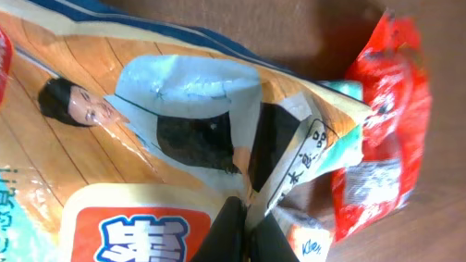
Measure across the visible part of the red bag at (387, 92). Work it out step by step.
Actual span ≈ 14.9 cm
Edge pixels: (369, 223), (398, 18)
Span in pixels = sqrt((398 - 369)^2 + (223 - 18)^2) = 207 px
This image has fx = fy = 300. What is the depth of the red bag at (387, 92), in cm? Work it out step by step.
Distance from the camera = focal length * actual span / span in pixels = 300 * 14.9 / 207 = 21.6 cm
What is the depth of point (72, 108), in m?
0.115
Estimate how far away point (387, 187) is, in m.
0.212
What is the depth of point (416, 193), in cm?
30.9
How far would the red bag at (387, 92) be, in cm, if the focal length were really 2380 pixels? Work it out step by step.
Distance from the camera = focal length * actual span / span in pixels = 2380 * 14.9 / 207 = 171.3 cm
